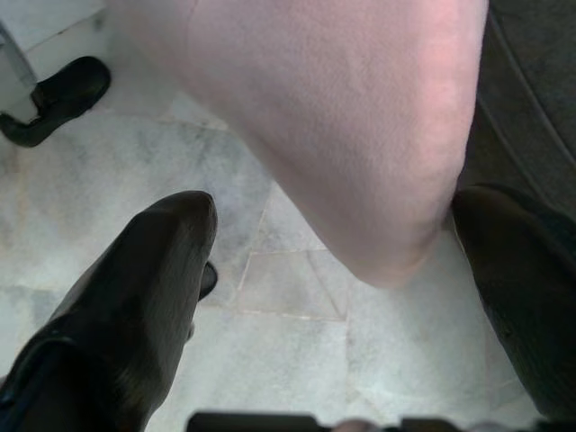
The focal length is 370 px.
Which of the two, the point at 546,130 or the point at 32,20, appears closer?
the point at 546,130

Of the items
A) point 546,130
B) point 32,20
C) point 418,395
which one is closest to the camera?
point 546,130

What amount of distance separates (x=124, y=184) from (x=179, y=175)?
9.4cm

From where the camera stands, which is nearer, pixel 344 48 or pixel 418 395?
pixel 344 48

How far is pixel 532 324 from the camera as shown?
6.9 cm

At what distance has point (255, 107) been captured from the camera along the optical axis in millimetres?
91

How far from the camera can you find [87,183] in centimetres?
61.4

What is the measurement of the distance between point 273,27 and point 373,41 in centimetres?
2.1

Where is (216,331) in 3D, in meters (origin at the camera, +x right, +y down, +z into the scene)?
(-0.126, 0.219, 0.640)

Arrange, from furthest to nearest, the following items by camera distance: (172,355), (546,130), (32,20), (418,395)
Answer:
(418,395), (32,20), (546,130), (172,355)

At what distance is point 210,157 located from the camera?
625mm

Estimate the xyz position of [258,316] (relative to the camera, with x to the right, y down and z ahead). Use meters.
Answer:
(-0.051, 0.194, 0.647)

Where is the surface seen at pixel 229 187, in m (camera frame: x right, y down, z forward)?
(-0.100, -0.035, 0.631)

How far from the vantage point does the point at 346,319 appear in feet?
2.190

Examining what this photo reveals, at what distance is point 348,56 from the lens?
0.244 ft

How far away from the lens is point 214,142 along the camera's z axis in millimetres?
624

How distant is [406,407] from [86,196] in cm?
70.2

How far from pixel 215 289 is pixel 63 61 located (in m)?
0.459

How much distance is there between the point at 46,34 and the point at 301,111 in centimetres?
70.4

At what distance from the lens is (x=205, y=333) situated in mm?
638

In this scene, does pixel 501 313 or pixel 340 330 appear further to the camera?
pixel 340 330

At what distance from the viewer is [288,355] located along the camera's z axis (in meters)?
0.657

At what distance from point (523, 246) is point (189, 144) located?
0.601 meters
